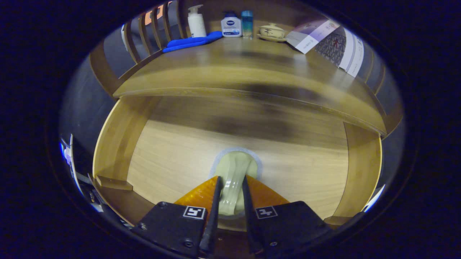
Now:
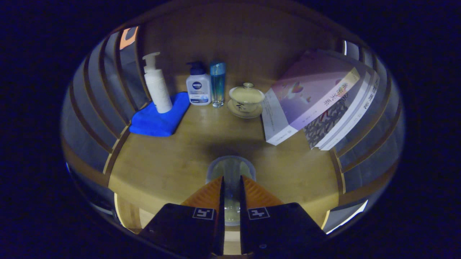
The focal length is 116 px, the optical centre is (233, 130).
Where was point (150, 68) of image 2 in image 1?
[193, 13]
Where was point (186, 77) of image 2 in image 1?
[221, 19]
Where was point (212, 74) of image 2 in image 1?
[243, 15]
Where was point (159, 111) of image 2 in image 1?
[194, 36]
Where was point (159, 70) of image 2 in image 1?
[200, 14]
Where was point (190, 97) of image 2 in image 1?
[223, 31]
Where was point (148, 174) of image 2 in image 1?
[176, 60]
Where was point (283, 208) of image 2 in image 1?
on the gripper
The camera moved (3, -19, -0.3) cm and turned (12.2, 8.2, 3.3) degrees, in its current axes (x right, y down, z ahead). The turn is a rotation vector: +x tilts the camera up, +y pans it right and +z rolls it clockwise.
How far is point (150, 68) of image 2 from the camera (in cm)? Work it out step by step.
Same point in image 1: (193, 13)
Lens distortion: too large to triangulate
Estimated depth ≈ 16.7 cm
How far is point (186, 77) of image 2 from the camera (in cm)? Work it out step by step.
Same point in image 1: (221, 19)
Lens distortion: too large to triangulate
Estimated depth ≈ 26.4 cm
